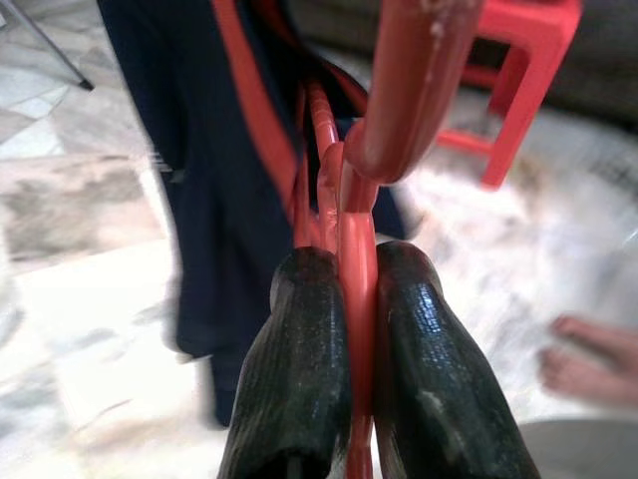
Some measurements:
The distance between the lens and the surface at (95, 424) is 29.0 inches.
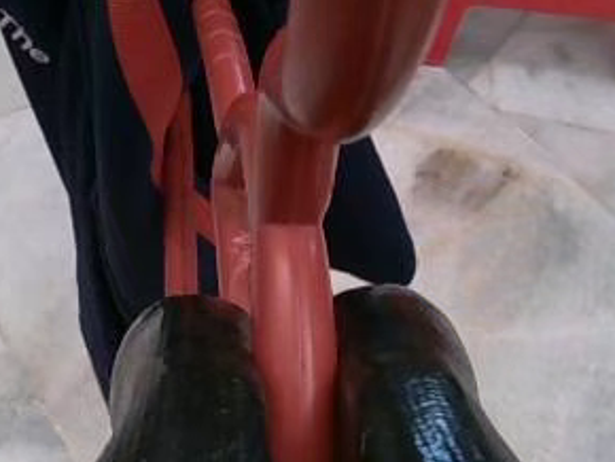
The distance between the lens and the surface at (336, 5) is 2.6 inches.
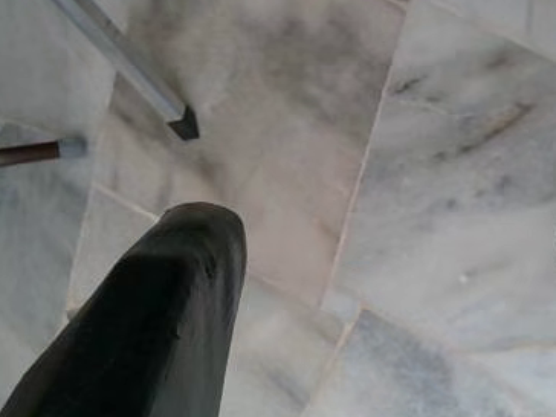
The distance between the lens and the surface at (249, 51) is 26.9 inches.
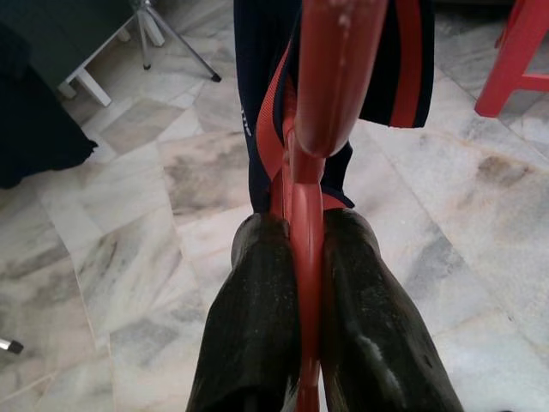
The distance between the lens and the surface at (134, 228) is 42.4 inches.
